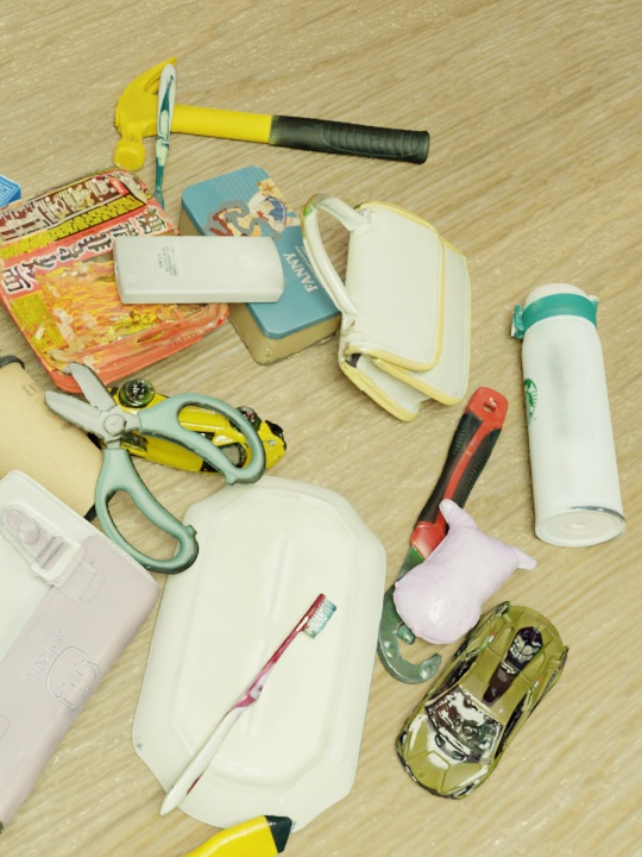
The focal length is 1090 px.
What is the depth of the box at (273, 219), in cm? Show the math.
Opposite edges: (217, 176), (306, 348)
True size ≈ 16.7 cm
Size in the image = √((306 - 217)² + (348 - 176)²) = 194 px
Distance from the camera = focal length × true size / size in the image = 1090 × 16.7 / 194 = 93.8 cm
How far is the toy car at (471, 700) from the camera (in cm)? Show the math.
Opposite edges: (542, 614), (419, 785)
True size ≈ 15.1 cm
Size in the image = √((542 - 419)² + (785 - 614)²) = 211 px
Distance from the camera = focal length × true size / size in the image = 1090 × 15.1 / 211 = 78.0 cm
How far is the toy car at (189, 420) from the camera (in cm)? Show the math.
Opposite edges: (112, 399), (286, 446)
True size ≈ 13.9 cm
Size in the image = √((286 - 112)² + (446 - 399)²) = 180 px
Distance from the camera = focal length × true size / size in the image = 1090 × 13.9 / 180 = 84.2 cm
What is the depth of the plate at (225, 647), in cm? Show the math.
Opposite edges: (281, 478), (225, 828)
True size ≈ 25.3 cm
Size in the image = √((281 - 225)² + (828 - 478)²) = 354 px
Distance from the camera = focal length × true size / size in the image = 1090 × 25.3 / 354 = 77.9 cm
